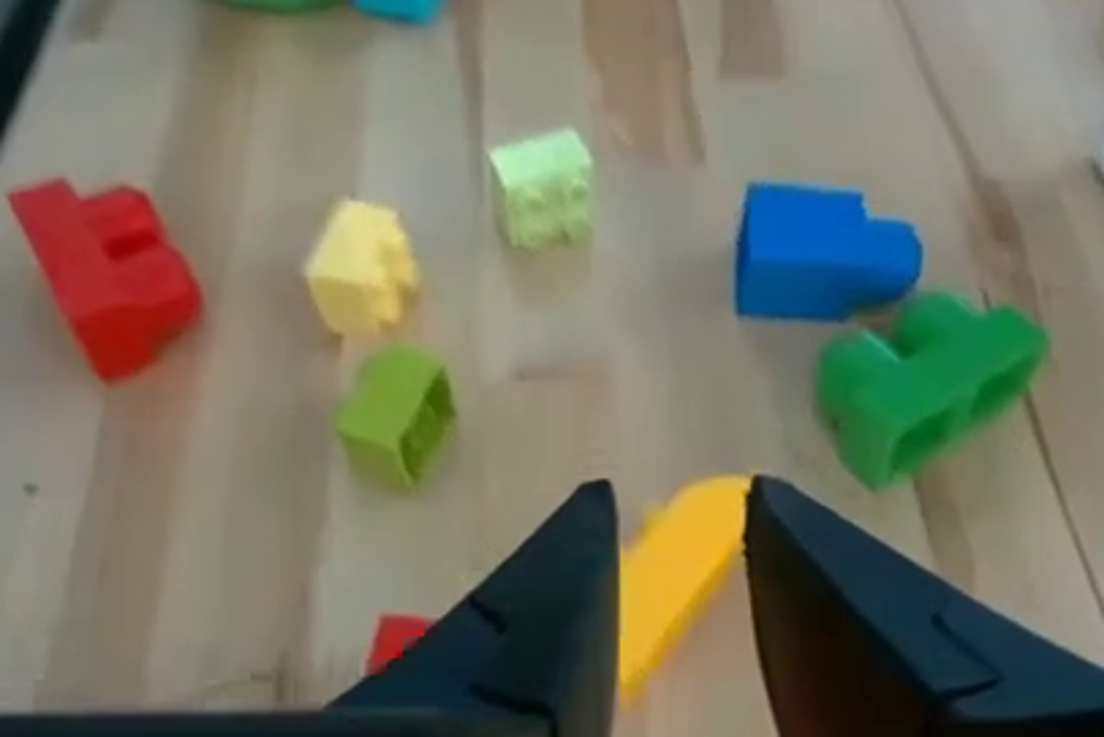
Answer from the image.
### To lose sight of the yellow brick at [363, 273] as quickly as possible by panning, which way should the camera go, left or right?
right

### Relative to the yellow brick at [363, 273], is the camera's pointing error a rightward one?
yes

### If fog creeps into the image from the bottom edge, which of the yellow brick at [363, 273] or the green brick at [398, 409] is swallowed first?
the green brick

